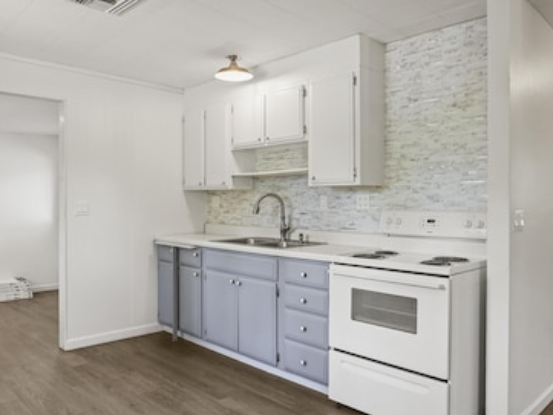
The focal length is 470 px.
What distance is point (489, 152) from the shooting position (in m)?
2.57

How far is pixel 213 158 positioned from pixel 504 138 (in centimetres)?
272

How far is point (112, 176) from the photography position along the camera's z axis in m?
4.40

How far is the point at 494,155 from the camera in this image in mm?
2554

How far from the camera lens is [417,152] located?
132 inches

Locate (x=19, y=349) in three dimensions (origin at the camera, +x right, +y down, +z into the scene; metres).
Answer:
(-2.25, 1.24, 4.13)

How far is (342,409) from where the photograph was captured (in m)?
2.95

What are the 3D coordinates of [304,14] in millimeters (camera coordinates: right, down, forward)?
(174, -1214, 2970)

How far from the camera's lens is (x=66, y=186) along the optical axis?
4102 mm

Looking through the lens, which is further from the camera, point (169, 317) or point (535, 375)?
point (169, 317)

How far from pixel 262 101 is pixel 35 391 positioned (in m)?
2.75

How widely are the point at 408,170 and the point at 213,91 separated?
6.97ft

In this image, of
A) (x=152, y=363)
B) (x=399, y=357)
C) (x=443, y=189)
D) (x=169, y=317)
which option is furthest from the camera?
(x=169, y=317)

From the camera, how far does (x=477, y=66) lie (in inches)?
120

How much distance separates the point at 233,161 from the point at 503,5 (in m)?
2.53

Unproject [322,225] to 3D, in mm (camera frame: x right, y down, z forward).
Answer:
(382, 151, 3924)

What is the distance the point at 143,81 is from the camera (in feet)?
15.0

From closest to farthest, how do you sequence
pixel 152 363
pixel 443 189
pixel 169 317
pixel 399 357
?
pixel 399 357 < pixel 443 189 < pixel 152 363 < pixel 169 317

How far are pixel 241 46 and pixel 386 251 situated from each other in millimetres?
1864

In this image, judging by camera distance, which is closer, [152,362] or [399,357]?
[399,357]

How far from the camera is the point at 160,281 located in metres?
4.65

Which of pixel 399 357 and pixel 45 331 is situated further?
pixel 45 331

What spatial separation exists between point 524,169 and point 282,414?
2011 mm
